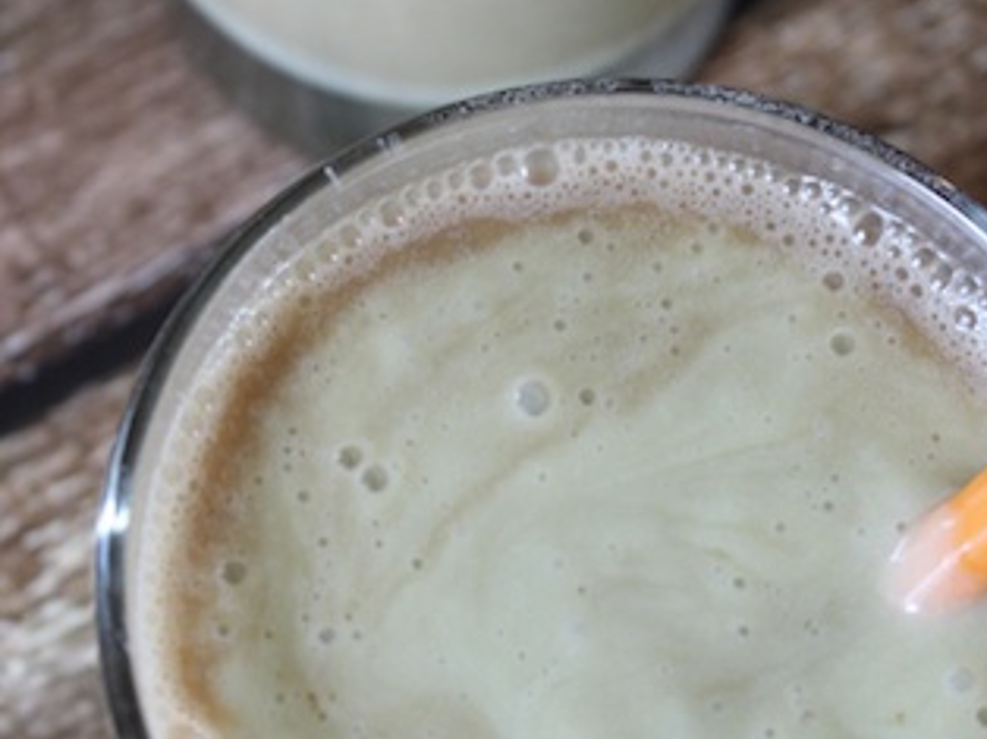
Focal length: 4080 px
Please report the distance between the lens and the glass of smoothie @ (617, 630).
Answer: 32.7 cm
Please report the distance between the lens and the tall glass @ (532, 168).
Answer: 34.1 cm
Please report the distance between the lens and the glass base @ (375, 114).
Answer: 38.9 cm
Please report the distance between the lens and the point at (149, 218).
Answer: 39.6 cm
